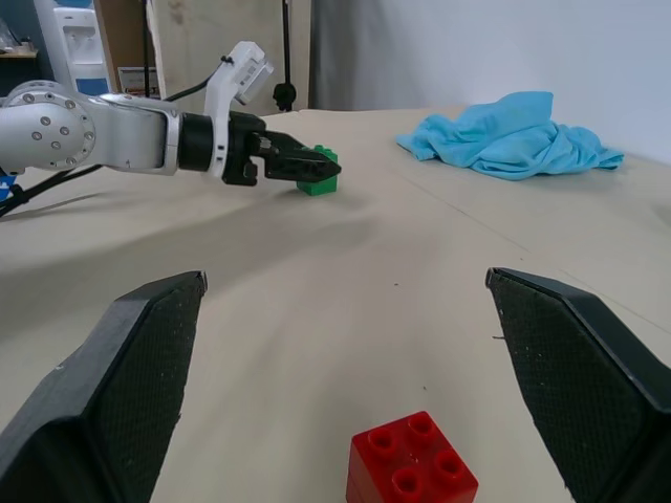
How far back from the lens is the red block at [410, 473]? -> approximately 128 mm
What's the 3D distance the red block at [410, 473] to the spot at pixel [364, 333]? -> approximately 116 mm
Please tell me the depth of the spot at pixel [238, 155] as seen from the camera. -> approximately 352 mm
Which is closer to where the photo was taken from, the spot at pixel [259, 308] or the spot at pixel [568, 479]? -> the spot at pixel [568, 479]
Checking: how far is the spot at pixel [364, 333] from my camera right now? -> approximately 242 mm
How far back from the lens is the spot at pixel [587, 414]? -> approximately 67 mm
is the spot at pixel [259, 27] closer than 2000 mm to the camera
Write 1 for yes and 0 for no. -> 1
Depth reading at the spot at pixel [124, 313]? -> approximately 71 mm
